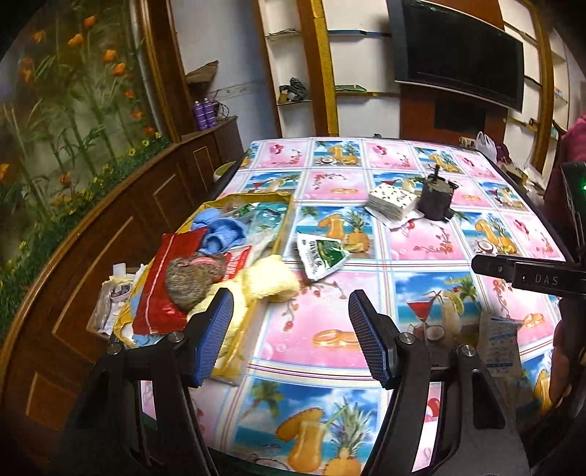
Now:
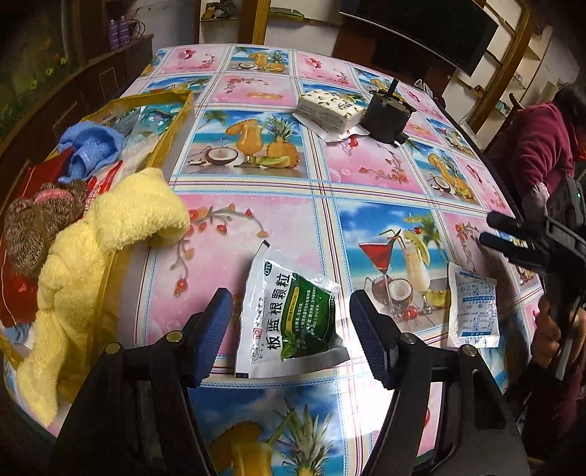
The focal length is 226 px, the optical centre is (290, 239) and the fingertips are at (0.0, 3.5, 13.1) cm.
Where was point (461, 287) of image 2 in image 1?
[489, 329]
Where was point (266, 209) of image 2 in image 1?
[346, 281]
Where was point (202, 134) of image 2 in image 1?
[301, 227]
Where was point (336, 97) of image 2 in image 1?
[396, 189]
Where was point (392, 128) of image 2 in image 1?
[441, 207]
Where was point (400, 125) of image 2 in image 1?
[447, 204]
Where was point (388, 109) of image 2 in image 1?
[434, 193]
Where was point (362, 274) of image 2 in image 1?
[407, 322]
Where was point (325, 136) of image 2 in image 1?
[389, 224]
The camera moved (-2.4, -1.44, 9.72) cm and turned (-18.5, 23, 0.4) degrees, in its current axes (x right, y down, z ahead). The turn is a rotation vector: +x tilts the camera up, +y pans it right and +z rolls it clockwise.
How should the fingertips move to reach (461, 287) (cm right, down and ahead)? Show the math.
In image 1: (489, 329)
Lens distortion: too large to triangulate
Estimated depth: about 16.8 cm
Right of the camera: about 16.5 cm
Down from the camera: about 4.7 cm
Offset = (right, down, depth) - fingertips = (16.5, 4.7, 16.8) - (0.0, 3.5, 13.1) = (16.5, 1.2, 3.7) cm
Would the fingertips close on that exact spot? no
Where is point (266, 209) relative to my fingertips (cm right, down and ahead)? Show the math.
In image 1: (346, 281)
Lens distortion: too large to triangulate
Estimated depth: about 18.2 cm
Right of the camera = (x - centre x) * depth / focal length = (266 - 290) * 18.2 / 226 = -1.9 cm
Down from the camera = (y - centre y) * depth / focal length = (209 - 239) * 18.2 / 226 = -2.4 cm
Offset = (right, down, depth) - fingertips = (-1.9, -2.4, 18.2) - (0.0, 3.5, 13.1) = (-1.9, -5.9, 5.1) cm
Would the fingertips close on that exact spot? no
